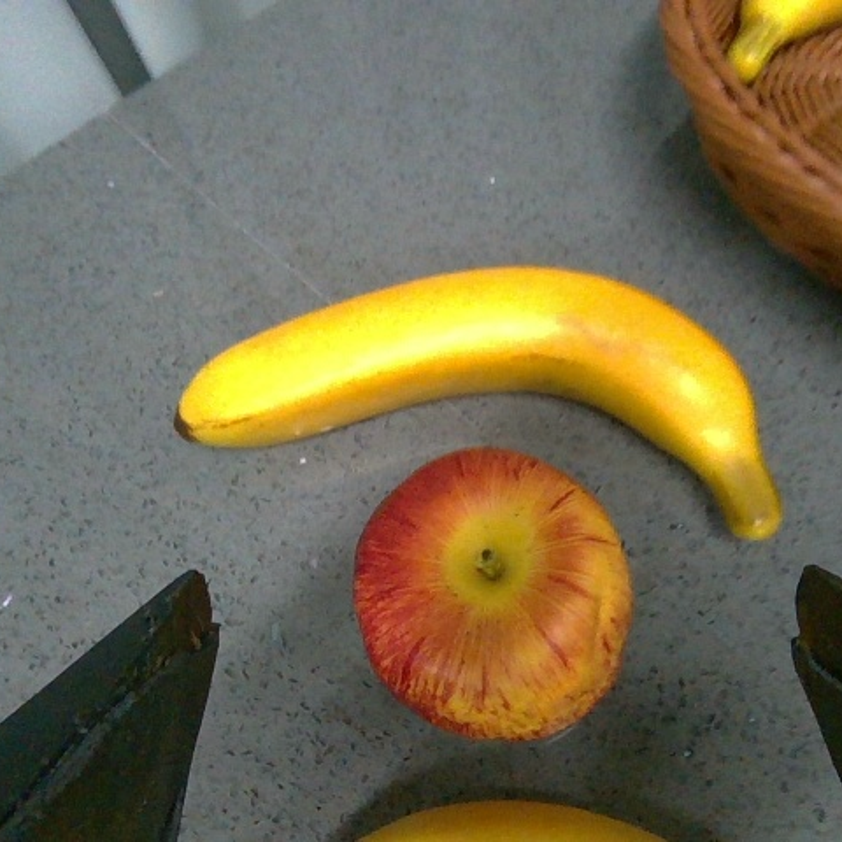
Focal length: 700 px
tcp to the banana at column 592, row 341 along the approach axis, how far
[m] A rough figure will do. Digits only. 0.12
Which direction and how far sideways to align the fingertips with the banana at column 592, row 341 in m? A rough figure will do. 0.04 to the right
